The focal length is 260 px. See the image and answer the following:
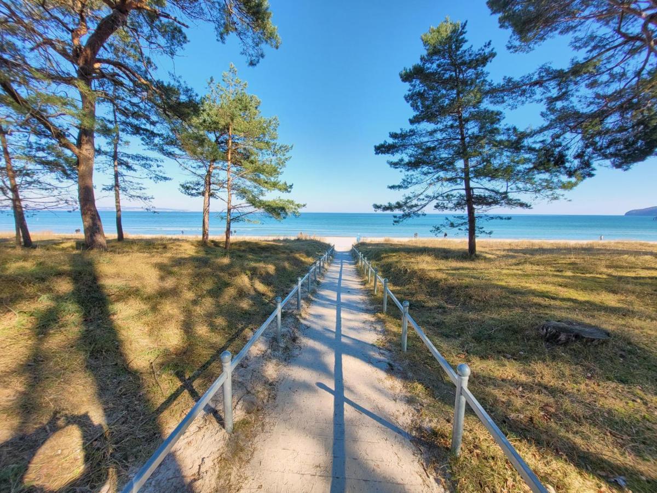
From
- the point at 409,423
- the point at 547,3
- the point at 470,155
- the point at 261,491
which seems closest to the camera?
the point at 261,491

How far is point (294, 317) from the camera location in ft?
19.9

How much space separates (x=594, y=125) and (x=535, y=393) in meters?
8.34

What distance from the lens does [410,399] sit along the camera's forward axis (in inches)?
127

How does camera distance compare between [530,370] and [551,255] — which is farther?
[551,255]

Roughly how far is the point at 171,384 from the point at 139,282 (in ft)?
10.8

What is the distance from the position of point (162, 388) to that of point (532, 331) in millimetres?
5829

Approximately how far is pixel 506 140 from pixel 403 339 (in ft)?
29.8

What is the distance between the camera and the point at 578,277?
768 cm

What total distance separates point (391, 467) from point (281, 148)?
1484 centimetres

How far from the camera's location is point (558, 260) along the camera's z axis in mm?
10594

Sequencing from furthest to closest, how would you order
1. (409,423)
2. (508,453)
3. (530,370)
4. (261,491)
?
1. (530,370)
2. (409,423)
3. (261,491)
4. (508,453)

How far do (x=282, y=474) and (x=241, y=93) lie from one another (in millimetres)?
15536

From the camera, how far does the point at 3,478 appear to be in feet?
6.35

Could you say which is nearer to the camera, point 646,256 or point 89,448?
point 89,448

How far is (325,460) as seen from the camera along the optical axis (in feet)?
7.76

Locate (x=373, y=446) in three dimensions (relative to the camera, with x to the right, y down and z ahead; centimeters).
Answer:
(45, 198, 253)

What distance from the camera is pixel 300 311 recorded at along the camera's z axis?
644cm

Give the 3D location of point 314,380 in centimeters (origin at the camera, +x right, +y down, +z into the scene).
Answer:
(-20, 192, 367)

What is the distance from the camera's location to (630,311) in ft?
16.7

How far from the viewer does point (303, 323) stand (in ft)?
19.2

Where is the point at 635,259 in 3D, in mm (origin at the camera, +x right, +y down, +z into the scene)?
(12362, 518, 10273)

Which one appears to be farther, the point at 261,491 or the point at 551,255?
the point at 551,255
